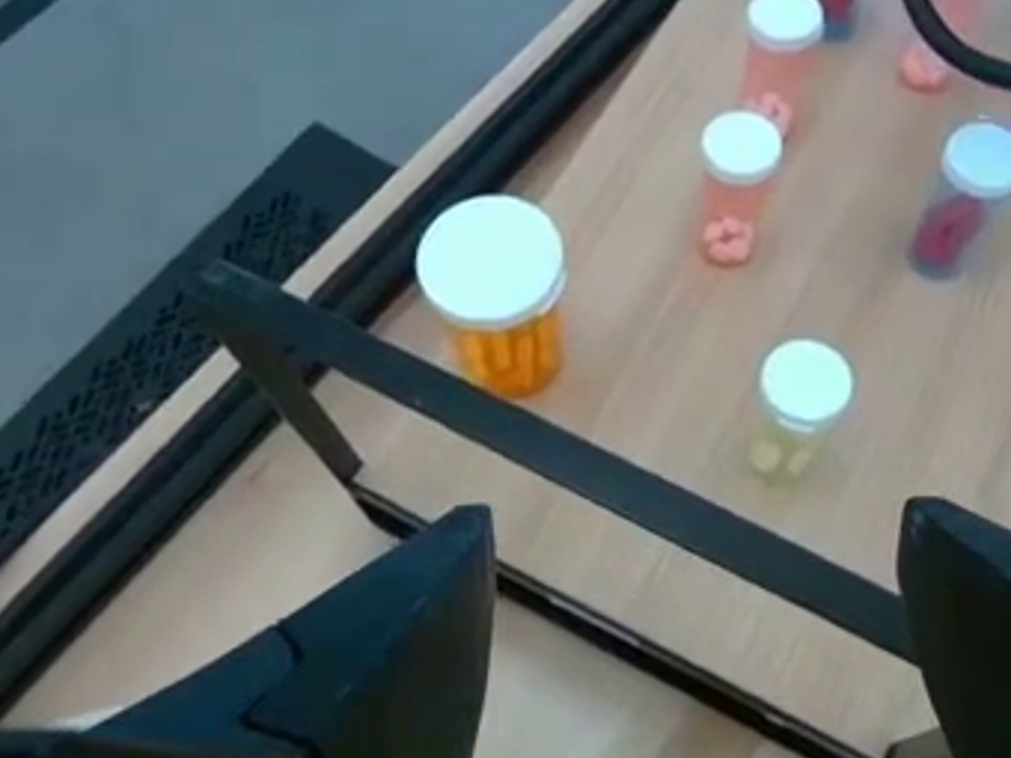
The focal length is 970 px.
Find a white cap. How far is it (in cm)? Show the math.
Position in the image: (489, 263)
Endpoints: (417, 261), (563, 261)
Apparent span = 563 − 417 = 146 px
Real span ≈ 4.5 cm
Depth = focal length × real span / apparent span = 970 × 4.5 / 146 = 29.9 cm
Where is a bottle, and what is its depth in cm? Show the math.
Position in the image: (807, 381)
Endpoints: (764, 406), (838, 416)
Apparent span = √((838 − 764)² + (416 − 406)²) = 75 px
Real span ≈ 2.1 cm
Depth = focal length × real span / apparent span = 970 × 2.1 / 75 = 27.2 cm
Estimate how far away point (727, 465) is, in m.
0.34
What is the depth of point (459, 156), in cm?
43.2
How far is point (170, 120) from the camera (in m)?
1.55
